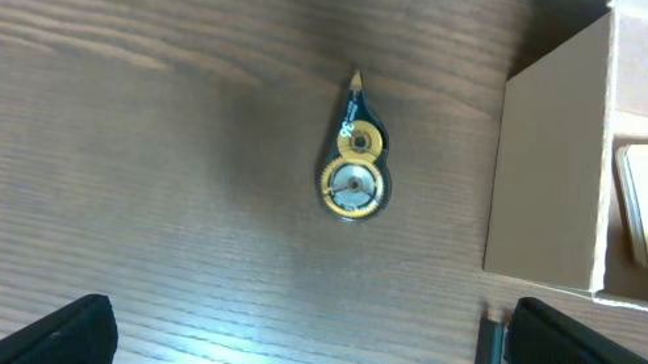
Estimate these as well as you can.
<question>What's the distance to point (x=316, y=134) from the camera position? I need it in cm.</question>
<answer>It's about 28.0 cm away.</answer>
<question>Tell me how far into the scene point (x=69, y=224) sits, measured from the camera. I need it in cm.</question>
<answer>25.5 cm or so.</answer>
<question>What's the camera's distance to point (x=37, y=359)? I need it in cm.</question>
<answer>Close to 7.1 cm.</answer>
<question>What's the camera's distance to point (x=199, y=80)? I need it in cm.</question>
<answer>Looks like 27.4 cm.</answer>
